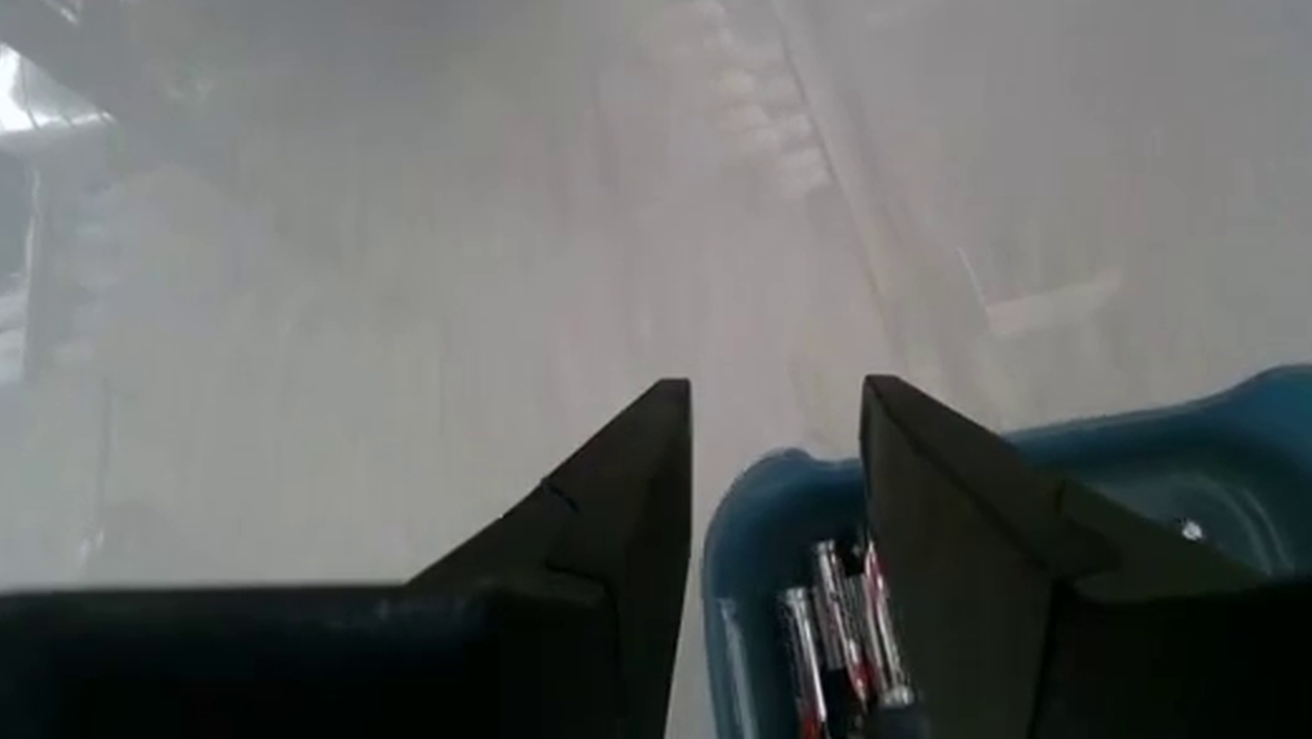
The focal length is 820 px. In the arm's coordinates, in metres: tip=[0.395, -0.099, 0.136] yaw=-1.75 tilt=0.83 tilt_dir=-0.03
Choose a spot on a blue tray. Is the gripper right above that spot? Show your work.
Blue tray: pixel (1308, 461)
Going straight down, the gripper lands at: (807, 552)
Offset right in the image ≈ 0.117 m
Offset up in the image ≈ 0.016 m
Image right, in the arm's axes = (cos(yaw), sin(yaw)) = (cos(-1.75), sin(-1.75)) = (-0.178, -0.984)
Image up, in the arm's axes = (-sin(yaw), cos(yaw)) = (0.984, -0.178)
Move = offset right × image right + offset up × image up = 0.117 × (-0.178, -0.984) + 0.016 × (0.984, -0.178) = (-0.005, -0.118) m
New position = tip + move = (0.395, -0.099) + (-0.005, -0.118) = (0.390, -0.217) m
Length of the move = √((-0.005)² + (-0.118)²) = 0.118 m
Lined up (within 0.02 m)? 0.118 ≥ 0.02, so no
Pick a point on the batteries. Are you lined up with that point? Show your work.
Batteries: pixel (835, 637)
Going straight down, the gripper lands at: (807, 552)
Offset right in the image ≈ 0.006 m
Offset up in the image ≈ -0.020 m
Image right, in the arm's axes = (cos(yaw), sin(yaw)) = (cos(-1.75), sin(-1.75)) = (-0.178, -0.984)
Image up, in the arm's axes = (-sin(yaw), cos(yaw)) = (0.984, -0.178)
Move = offset right × image right + offset up × image up = 0.006 × (-0.178, -0.984) + (-0.020) × (0.984, -0.178) = (-0.021, -0.002) m
New position = tip + move = (0.395, -0.099) + (-0.021, -0.002) = (0.374, -0.101) m
Length of the move = √((-0.021)² + (-0.002)²) = 0.021 m
Lined up (within 0.02 m)? 0.021 ≥ 0.02, so no
